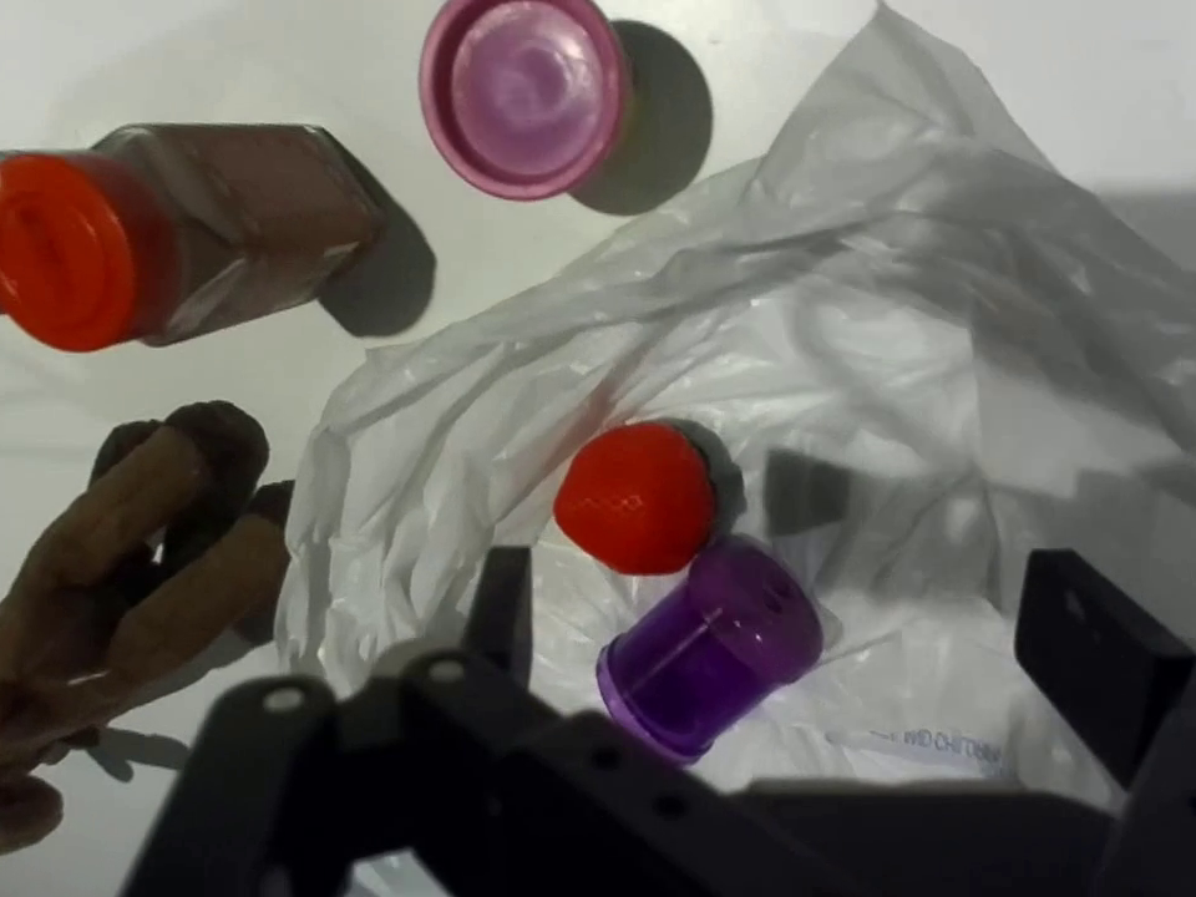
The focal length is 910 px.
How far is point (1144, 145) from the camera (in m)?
0.230
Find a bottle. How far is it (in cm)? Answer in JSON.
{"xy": [162, 234], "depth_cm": 20.5}
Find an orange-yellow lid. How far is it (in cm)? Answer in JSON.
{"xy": [74, 232], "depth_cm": 19.6}
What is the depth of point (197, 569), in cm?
30.1
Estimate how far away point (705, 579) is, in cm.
25.7
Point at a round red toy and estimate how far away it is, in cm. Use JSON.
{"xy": [633, 506], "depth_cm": 25.9}
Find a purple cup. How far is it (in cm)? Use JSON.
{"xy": [728, 639], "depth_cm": 25.6}
